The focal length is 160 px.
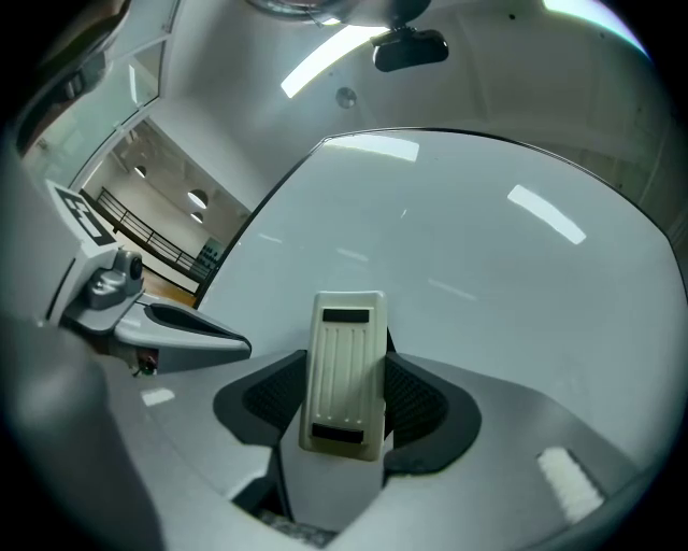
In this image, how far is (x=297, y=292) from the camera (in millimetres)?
195

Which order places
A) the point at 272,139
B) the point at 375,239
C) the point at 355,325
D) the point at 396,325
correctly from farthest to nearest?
1. the point at 272,139
2. the point at 375,239
3. the point at 396,325
4. the point at 355,325

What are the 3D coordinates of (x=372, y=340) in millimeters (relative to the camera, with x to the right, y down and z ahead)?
(17, 41, 95)

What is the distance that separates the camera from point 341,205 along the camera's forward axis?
0.244 m

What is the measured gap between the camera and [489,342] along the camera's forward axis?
107mm

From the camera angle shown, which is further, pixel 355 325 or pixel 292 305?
pixel 292 305

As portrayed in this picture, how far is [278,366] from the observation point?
0.072 m

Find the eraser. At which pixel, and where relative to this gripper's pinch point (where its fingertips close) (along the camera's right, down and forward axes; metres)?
(345, 371), offset (0.007, 0.008, -0.014)

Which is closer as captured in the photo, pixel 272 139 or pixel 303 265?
pixel 303 265

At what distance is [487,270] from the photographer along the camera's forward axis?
0.437 feet

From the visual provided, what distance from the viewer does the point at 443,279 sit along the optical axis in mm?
146

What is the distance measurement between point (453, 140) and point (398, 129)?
0.152 m

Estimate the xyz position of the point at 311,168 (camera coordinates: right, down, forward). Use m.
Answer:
(-0.080, -0.251, 0.345)

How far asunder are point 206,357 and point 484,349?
21.1 cm

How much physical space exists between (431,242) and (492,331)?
10.9 centimetres

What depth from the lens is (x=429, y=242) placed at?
0.554 feet

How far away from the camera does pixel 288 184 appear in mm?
339

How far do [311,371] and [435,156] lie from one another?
14.31 inches
